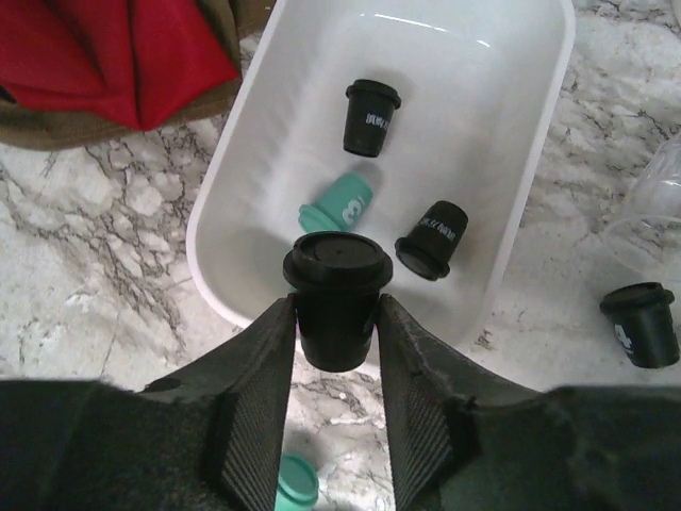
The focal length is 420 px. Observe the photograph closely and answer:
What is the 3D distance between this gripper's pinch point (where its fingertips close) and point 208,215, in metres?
0.113

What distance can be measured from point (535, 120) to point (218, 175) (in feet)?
0.567

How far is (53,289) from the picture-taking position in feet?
0.961

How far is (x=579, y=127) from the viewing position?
0.279m

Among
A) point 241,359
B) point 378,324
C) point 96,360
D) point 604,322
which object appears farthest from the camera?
point 96,360

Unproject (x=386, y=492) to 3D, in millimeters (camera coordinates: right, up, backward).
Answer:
(27, -145, -256)

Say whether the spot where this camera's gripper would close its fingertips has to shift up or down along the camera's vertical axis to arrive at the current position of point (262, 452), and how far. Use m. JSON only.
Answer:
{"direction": "down", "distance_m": 0.023}

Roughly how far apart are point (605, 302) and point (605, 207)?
0.215 feet

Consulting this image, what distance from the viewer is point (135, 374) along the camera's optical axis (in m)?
0.279

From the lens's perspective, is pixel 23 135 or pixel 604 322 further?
pixel 23 135

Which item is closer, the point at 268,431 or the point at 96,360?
the point at 268,431

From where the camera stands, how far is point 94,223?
29.8cm

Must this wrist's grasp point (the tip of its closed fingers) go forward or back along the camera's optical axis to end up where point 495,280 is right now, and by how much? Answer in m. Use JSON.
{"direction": "forward", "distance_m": 0.056}

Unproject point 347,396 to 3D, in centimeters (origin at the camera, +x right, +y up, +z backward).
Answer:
(0.3, -8.8, -26.6)

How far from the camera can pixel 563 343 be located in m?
0.260

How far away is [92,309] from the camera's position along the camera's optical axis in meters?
0.288

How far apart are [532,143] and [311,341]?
15.5 cm

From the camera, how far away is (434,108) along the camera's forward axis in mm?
284

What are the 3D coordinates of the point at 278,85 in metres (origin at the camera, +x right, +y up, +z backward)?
(-0.040, 0.108, -0.260)

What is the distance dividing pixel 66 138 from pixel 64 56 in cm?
6.6

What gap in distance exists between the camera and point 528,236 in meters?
0.271

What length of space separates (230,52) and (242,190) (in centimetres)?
11.6

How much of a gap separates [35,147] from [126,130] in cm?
6.7

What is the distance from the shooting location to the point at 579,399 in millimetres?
33

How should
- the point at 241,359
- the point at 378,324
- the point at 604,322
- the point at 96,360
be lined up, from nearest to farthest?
the point at 241,359, the point at 378,324, the point at 604,322, the point at 96,360

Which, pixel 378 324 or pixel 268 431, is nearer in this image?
pixel 268 431

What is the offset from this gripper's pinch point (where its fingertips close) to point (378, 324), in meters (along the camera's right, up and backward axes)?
(0.019, -0.006, -0.003)
